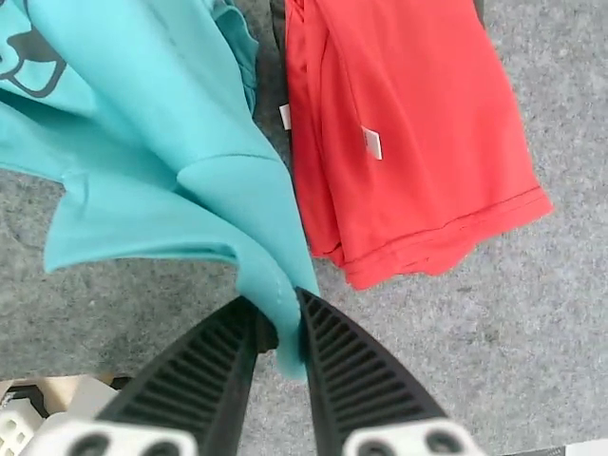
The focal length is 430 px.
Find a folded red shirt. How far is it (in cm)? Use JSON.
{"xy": [399, 142], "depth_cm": 24.4}
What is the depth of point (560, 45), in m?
0.328
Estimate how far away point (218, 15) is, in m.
0.240
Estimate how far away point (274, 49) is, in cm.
26.7
